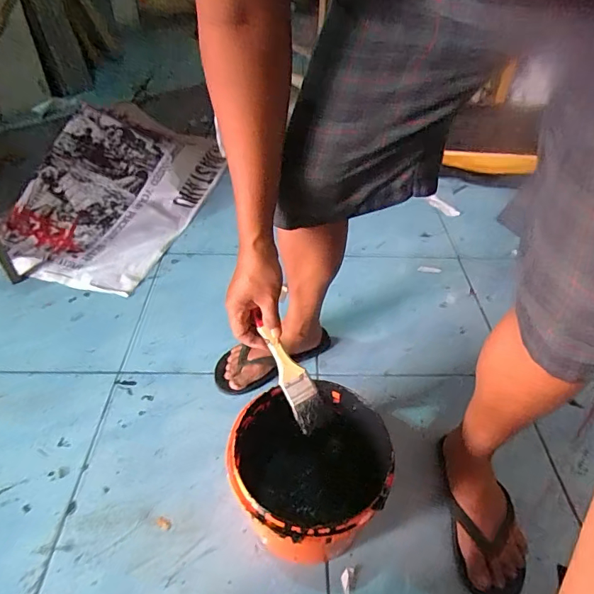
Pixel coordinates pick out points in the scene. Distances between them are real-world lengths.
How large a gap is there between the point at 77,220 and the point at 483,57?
3.573 ft

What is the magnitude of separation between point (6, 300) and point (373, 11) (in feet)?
3.194

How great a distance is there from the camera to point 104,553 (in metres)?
0.639

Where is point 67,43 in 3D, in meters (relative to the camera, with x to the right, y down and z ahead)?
(-0.912, -1.008, 1.726)

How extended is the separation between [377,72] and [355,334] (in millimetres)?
624

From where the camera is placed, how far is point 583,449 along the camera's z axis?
778 mm

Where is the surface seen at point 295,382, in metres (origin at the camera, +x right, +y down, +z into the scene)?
(-0.002, 0.107, 0.550)

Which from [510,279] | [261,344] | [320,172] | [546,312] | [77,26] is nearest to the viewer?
[546,312]

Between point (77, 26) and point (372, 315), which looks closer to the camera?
point (372, 315)

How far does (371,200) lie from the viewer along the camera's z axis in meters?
0.560

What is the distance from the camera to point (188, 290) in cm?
104.7

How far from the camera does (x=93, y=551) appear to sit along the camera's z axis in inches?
25.27

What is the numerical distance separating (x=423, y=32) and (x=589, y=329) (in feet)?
1.048

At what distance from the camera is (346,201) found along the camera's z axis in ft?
1.824

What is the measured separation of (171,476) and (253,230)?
46.6 cm

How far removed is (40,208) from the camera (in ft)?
3.798

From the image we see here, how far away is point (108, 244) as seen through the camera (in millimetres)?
1151

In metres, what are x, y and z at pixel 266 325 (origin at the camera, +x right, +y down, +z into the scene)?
(-0.038, 0.035, 0.537)

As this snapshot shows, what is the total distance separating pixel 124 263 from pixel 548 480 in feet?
3.345

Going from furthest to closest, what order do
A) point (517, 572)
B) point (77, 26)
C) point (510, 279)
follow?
point (77, 26), point (510, 279), point (517, 572)

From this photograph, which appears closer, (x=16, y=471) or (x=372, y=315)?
(x=16, y=471)

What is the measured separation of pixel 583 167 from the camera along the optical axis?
349 millimetres

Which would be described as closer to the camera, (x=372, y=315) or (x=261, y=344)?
(x=261, y=344)
